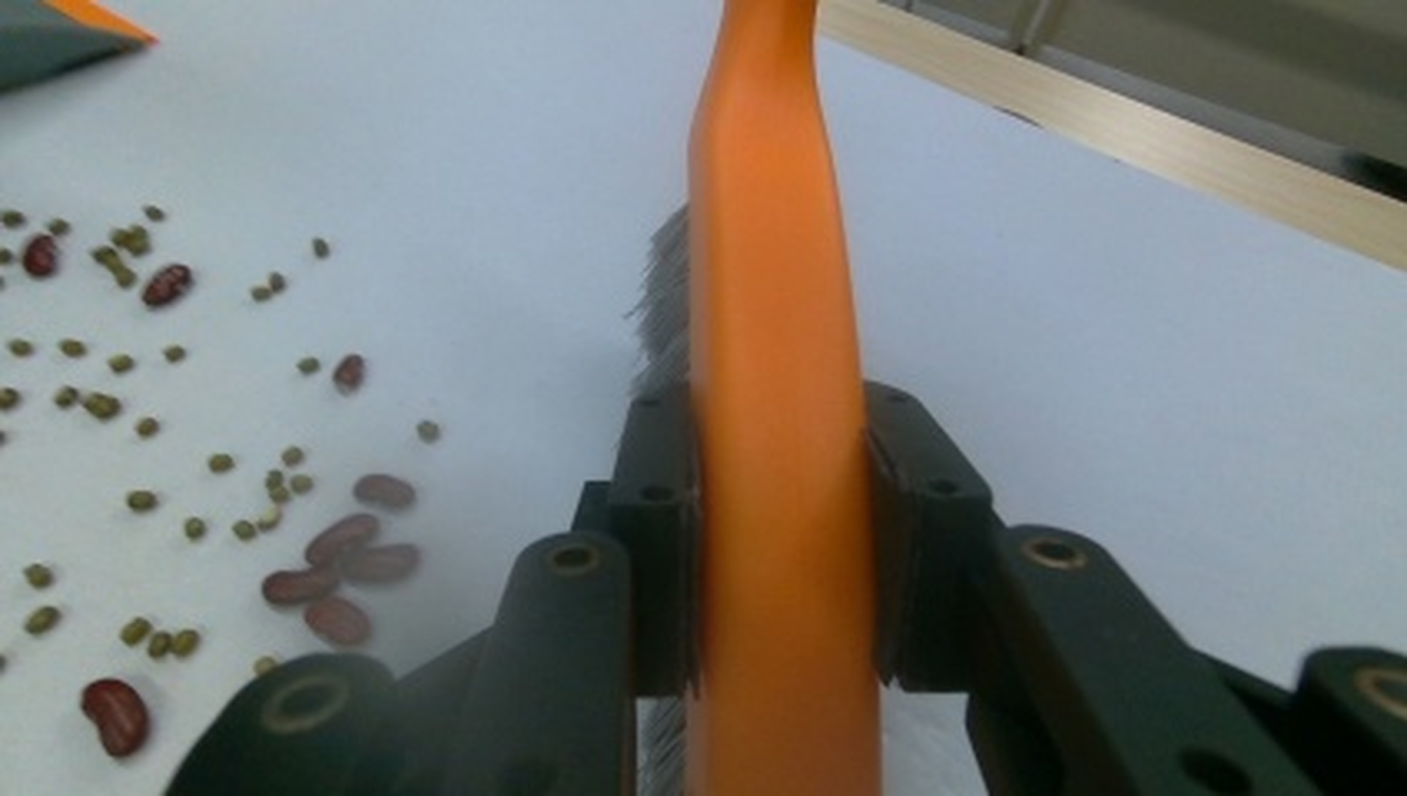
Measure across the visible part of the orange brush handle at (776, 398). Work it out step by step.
True span ~ 2.1 cm
Edges: (695, 398), (861, 398)
Span in pixels = 861 - 695 = 166 px
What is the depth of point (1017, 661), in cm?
6.1
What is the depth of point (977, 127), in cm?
30.4
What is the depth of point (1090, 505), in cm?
19.7
